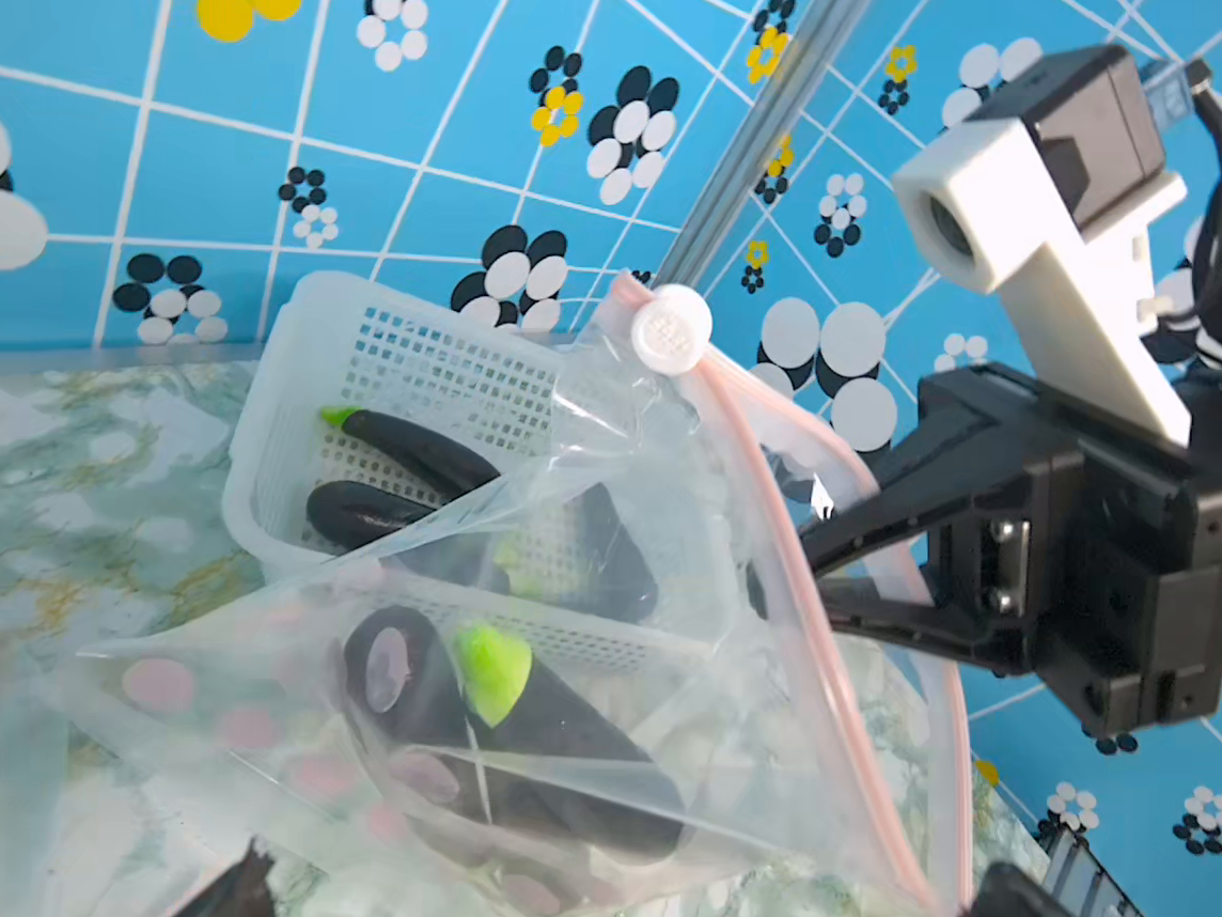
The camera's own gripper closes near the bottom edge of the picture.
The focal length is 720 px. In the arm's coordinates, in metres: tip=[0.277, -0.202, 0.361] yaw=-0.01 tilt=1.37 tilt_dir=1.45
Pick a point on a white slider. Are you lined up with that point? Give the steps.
White slider: at (670, 327)
Where the gripper would land if it went straight down: below the image
Gap right in the image ~ -0.002 m
Gap up in the image ~ 0.096 m
Image right, in the arm's axes = (cos(yaw), sin(yaw)) = (cos(-0.01), sin(-0.01)) = (1.000, -0.010)
Image up, in the arm's axes = (-sin(yaw), cos(yaw)) = (0.010, 1.000)
Move = gap right * image right + gap up * image up = -0.002 * (1.000, -0.010) + 0.096 * (0.010, 1.000) = (-0.001, 0.096) m
New position = tip + move = (0.277, -0.202) + (-0.001, 0.096) = (0.276, -0.106) m
Distance to move = sqrt((-0.001)**2 + 0.096**2) = 0.096 m
Lined up (within 0.02 m)? 0.096 >= 0.02, so no
